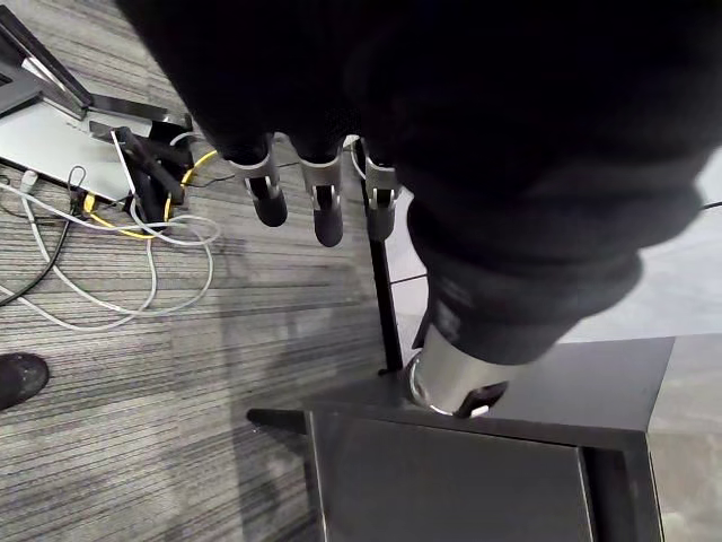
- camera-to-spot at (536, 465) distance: 10.6 inches
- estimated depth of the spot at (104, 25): 22.9 inches
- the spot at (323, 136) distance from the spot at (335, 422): 16.1 inches
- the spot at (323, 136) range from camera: 3.1 inches
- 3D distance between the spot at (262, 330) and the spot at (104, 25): 23.9 inches
